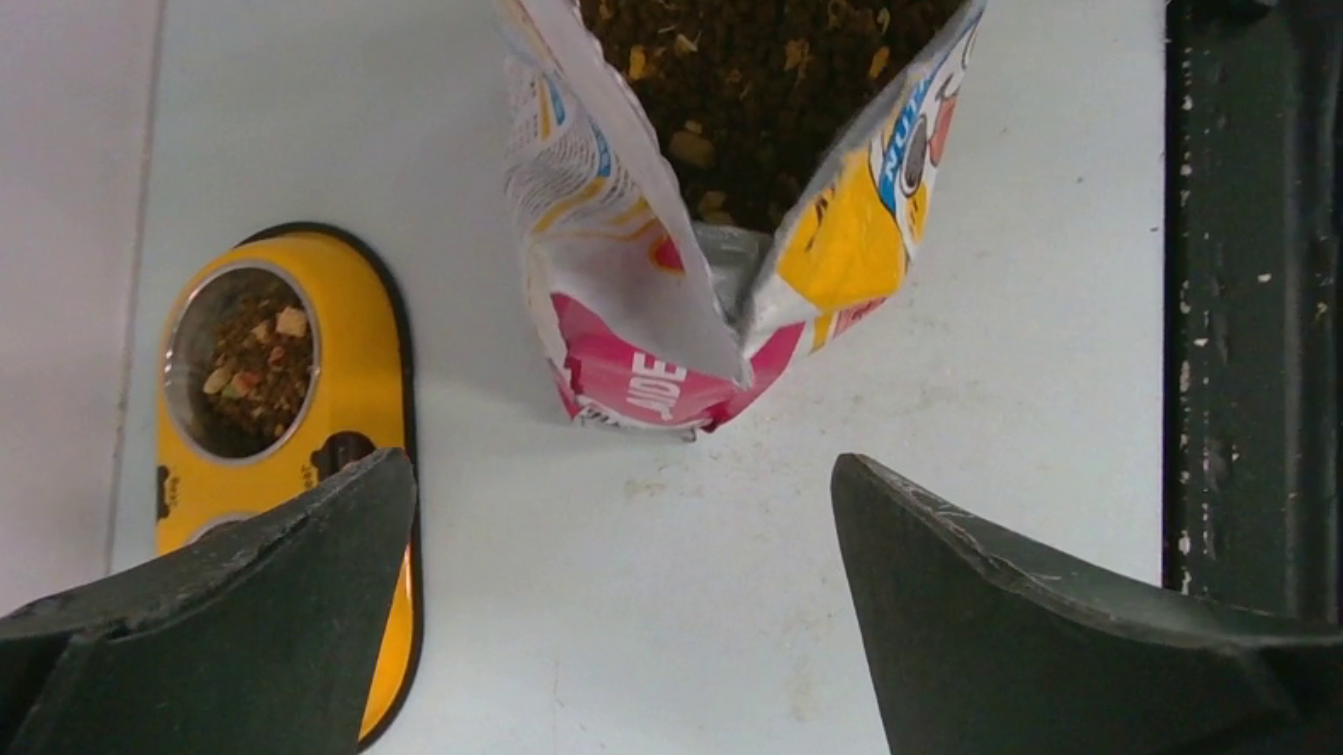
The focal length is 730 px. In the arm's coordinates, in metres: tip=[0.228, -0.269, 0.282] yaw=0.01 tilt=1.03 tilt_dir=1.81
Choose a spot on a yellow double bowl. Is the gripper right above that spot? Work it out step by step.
Yellow double bowl: at (218, 485)
Where the gripper would land: (795, 460)
Offset right in the picture ≈ -0.369 m
Offset up in the picture ≈ -0.017 m
Picture right, in the arm's axes = (cos(yaw), sin(yaw)) = (cos(0.01), sin(0.01)) = (1.000, 0.010)
Picture up, in the arm's axes = (-sin(yaw), cos(yaw)) = (-0.010, 1.000)
Move = offset right * picture right + offset up * picture up = -0.369 * (1.000, 0.010) + (-0.017) * (-0.010, 1.000) = (-0.369, -0.021) m
New position = tip + move = (0.228, -0.269) + (-0.369, -0.021) = (-0.141, -0.290) m
Distance to move = sqrt((-0.369)^2 + (-0.021)^2) = 0.370 m
Lined up (within 0.02 m)? 0.370 >= 0.02, so no
